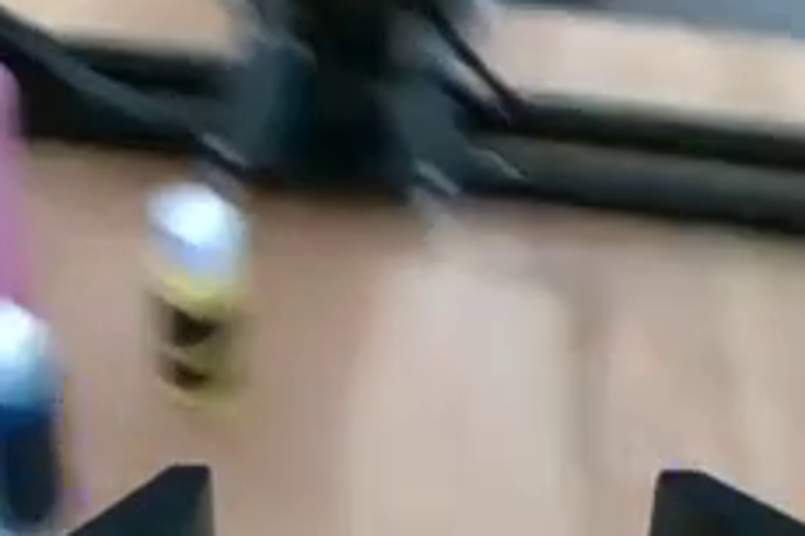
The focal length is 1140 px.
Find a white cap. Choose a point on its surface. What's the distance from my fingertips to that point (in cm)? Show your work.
Where the fingertips would meet: pixel (448, 517), depth ≈ 10.9 cm
White cap: pixel (197, 222), depth ≈ 42.5 cm
Forward = object depth − fingertip depth = 42.5 − 10.9 = 31.6 cm
Right of the fingertips ≈ -6.3 cm
Down from the fingertips ≈ -5.6 cm
Distance = √(forward² + right² + down²) = √(31.6² + (-6.3)² + (-5.6)²) = 32.7 cm
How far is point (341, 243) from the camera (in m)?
0.565
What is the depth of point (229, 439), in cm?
47.9
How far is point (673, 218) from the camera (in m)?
0.596
